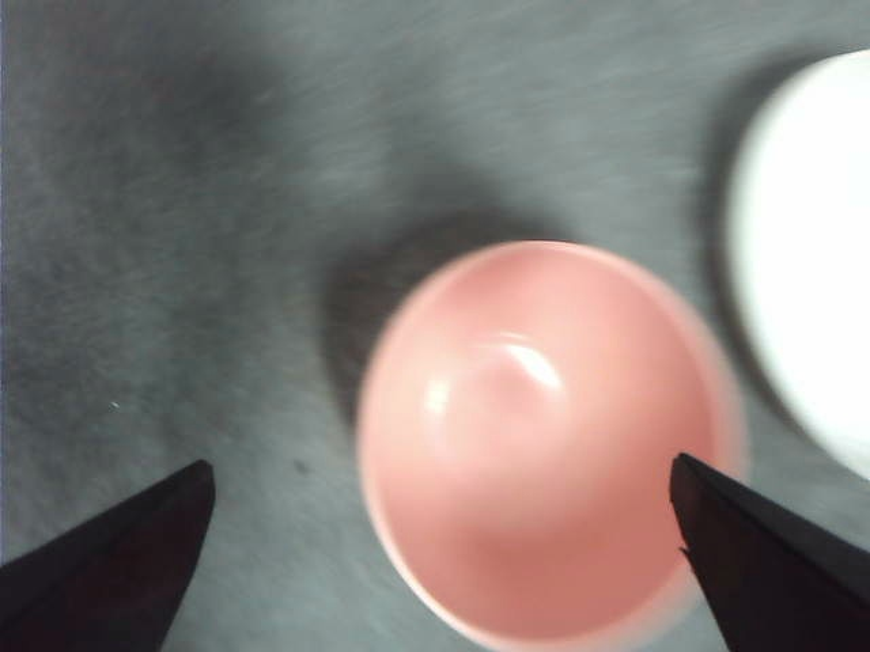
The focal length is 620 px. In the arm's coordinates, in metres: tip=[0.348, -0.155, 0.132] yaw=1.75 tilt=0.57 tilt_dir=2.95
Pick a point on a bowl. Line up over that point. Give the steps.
Bowl: pixel (537, 438)
Spot straight below the gripper: (397, 460)
Offset right in the image ~ 0.060 m
Offset up in the image ~ 0.005 m
Image right, in the arm's axes = (cos(yaw), sin(yaw)) = (cos(1.75), sin(1.75)) = (-0.178, 0.984)
Image up, in the arm's axes = (-sin(yaw), cos(yaw)) = (-0.984, -0.178)
Move = offset right * image right + offset up * image up = 0.060 * (-0.178, 0.984) + 0.005 * (-0.984, -0.178) = (-0.016, 0.058) m
Target = tip + move = (0.348, -0.155) + (-0.016, 0.058) = (0.332, -0.097) m
Distance to move = sqrt((-0.016)**2 + 0.058**2) = 0.060 m
Lined up to begin with (within 0.02 m)? 0.060 >= 0.02, so no
